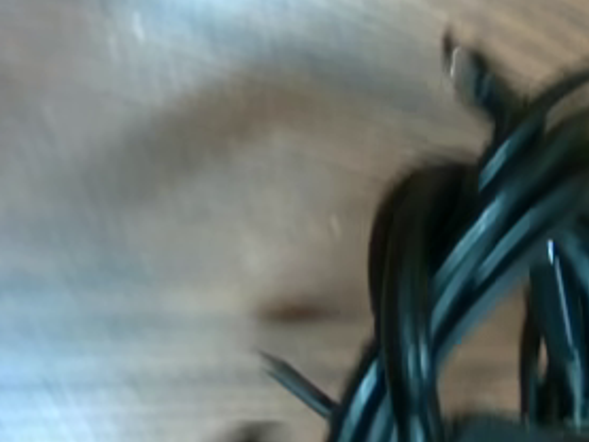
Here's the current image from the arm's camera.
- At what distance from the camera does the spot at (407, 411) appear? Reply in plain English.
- Depth: 13.2 cm.
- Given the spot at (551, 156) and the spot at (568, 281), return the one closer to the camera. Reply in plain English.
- Going with the spot at (551, 156).
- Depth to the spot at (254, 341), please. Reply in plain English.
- Roughly 27.6 cm.
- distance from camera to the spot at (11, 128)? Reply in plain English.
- Maybe 23.3 cm.
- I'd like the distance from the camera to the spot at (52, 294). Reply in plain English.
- I'd estimate 25.2 cm.
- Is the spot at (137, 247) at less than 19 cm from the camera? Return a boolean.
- False
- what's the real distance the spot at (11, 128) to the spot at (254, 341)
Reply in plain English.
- Just about 11.2 cm.
